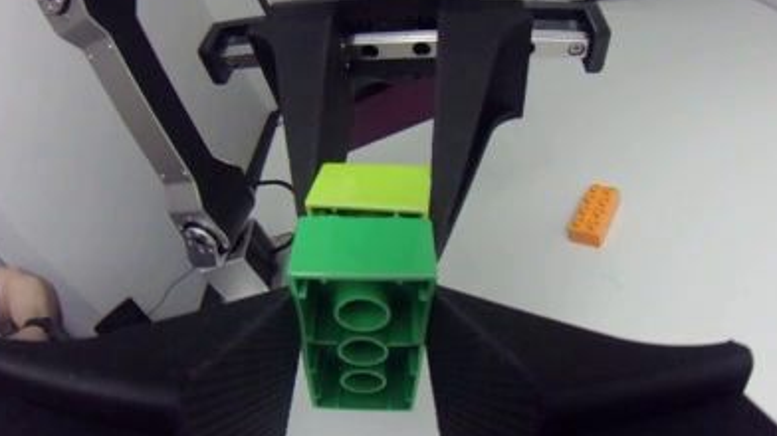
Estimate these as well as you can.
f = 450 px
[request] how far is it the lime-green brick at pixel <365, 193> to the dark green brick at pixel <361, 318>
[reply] The segment joining the lime-green brick at pixel <365, 193> and the dark green brick at pixel <361, 318> has a length of 3.3 centimetres.
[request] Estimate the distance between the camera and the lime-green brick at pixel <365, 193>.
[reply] In this image, the depth of the lime-green brick at pixel <365, 193> is roughly 12.0 centimetres.
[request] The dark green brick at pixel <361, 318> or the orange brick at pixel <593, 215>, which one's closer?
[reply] In this photo, of the orange brick at pixel <593, 215> and the dark green brick at pixel <361, 318>, the one closer to the camera is the dark green brick.
